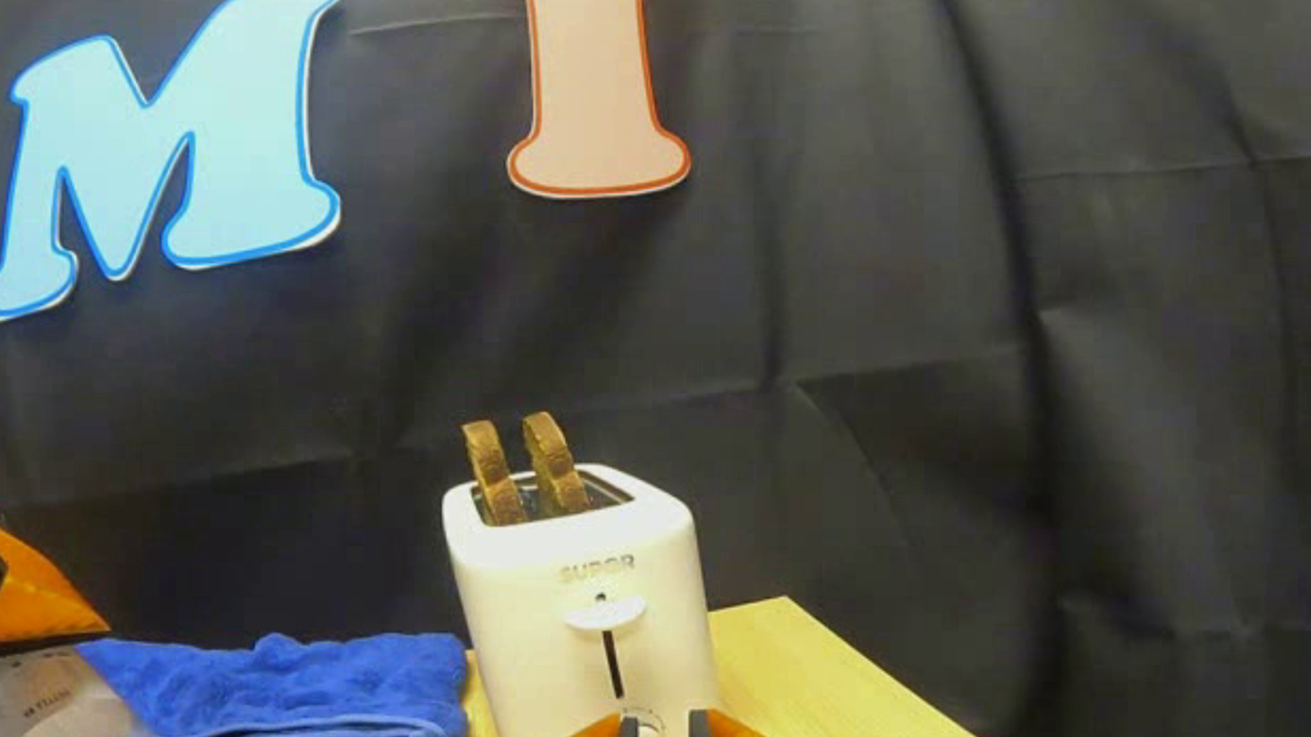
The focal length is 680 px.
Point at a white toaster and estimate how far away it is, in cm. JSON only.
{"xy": [581, 583], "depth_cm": 30.2}
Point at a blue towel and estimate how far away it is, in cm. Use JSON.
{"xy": [287, 710], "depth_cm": 35.4}
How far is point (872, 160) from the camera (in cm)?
53.3
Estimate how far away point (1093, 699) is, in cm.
39.5
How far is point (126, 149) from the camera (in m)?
0.388
